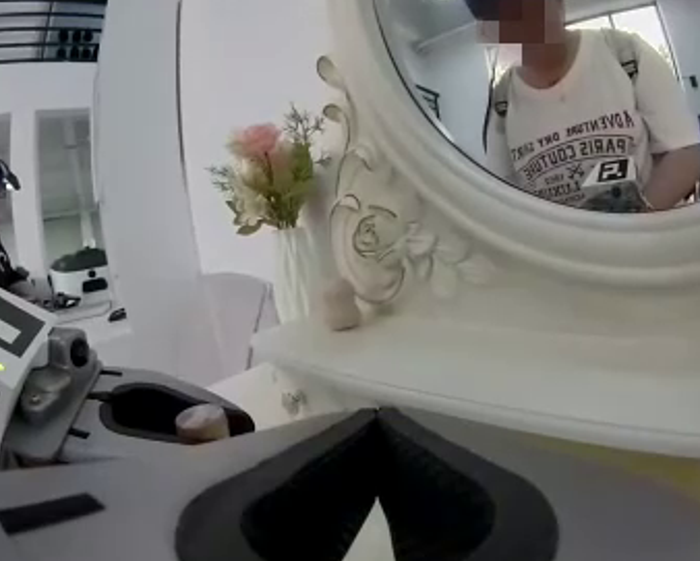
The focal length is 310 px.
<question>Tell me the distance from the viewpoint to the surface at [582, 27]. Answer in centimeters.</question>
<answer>17.1 cm</answer>
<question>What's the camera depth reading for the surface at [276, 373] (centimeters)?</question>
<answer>35.0 cm</answer>
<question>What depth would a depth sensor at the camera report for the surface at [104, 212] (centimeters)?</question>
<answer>78.5 cm</answer>
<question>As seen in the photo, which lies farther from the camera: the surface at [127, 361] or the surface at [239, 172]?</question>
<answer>the surface at [127, 361]</answer>
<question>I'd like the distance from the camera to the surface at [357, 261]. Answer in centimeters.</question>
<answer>37.4 cm</answer>
